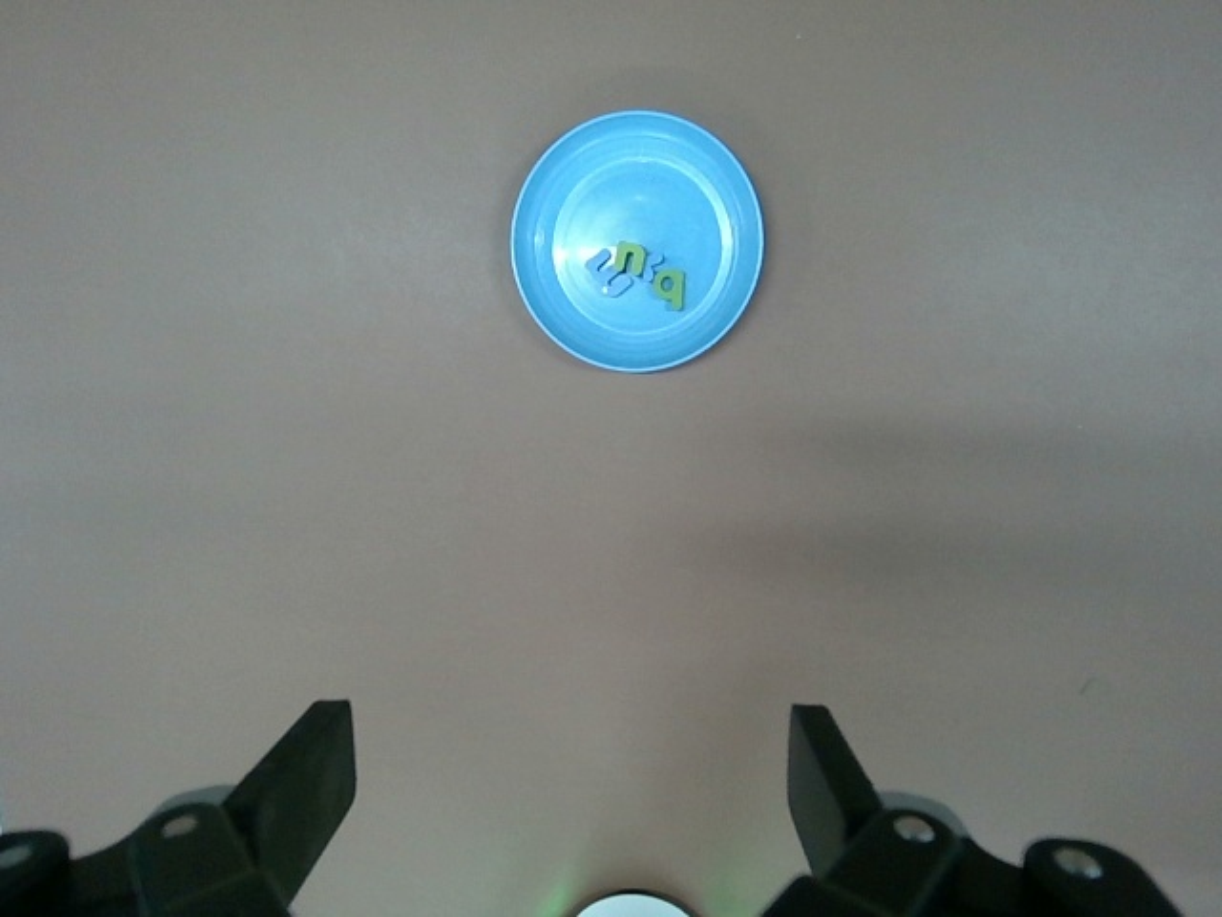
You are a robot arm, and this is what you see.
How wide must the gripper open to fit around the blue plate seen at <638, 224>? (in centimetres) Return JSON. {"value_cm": 19.8}
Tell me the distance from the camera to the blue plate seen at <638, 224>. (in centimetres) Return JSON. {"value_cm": 59.6}
